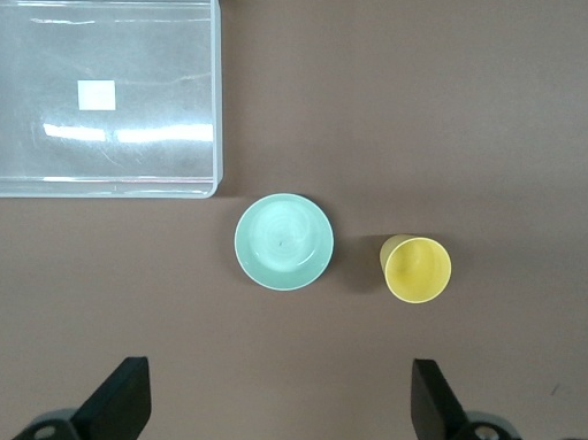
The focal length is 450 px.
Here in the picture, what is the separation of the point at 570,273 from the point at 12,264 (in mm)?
740

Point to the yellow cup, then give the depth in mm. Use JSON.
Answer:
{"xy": [417, 269], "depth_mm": 567}

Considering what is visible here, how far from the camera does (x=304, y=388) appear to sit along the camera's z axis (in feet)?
2.012

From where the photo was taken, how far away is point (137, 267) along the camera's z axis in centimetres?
58.9

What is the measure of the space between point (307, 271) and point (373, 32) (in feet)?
1.012

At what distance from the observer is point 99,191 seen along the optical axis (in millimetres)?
501

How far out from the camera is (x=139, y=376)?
0.478ft

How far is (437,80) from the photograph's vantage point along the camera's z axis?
0.552m

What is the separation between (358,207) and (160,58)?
30.9 centimetres

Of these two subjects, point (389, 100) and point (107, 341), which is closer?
point (389, 100)

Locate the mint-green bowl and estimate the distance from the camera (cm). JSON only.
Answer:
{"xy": [285, 242], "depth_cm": 58.3}

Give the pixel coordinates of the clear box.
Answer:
(215, 75)

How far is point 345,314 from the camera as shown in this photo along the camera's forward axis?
0.598 meters

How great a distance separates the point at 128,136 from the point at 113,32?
0.410 ft

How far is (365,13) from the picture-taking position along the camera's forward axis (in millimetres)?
541

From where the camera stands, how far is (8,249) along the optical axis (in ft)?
1.920

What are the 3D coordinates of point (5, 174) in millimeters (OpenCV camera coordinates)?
(-365, -58, 572)

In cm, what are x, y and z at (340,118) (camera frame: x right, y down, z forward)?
(5.8, -12.8, 56.0)

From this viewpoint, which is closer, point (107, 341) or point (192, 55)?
point (192, 55)
